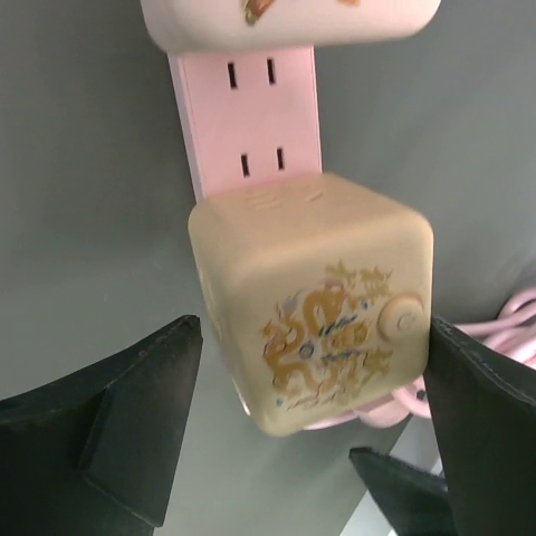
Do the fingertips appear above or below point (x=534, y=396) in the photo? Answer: In the photo, the fingertips are above point (x=534, y=396).
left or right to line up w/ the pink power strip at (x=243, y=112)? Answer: Should be left.
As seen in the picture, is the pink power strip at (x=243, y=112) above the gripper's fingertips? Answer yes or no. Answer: Yes.
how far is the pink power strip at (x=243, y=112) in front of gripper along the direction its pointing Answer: Approximately 4.7 centimeters.
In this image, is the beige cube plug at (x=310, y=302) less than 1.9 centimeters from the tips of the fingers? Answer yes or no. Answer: No.
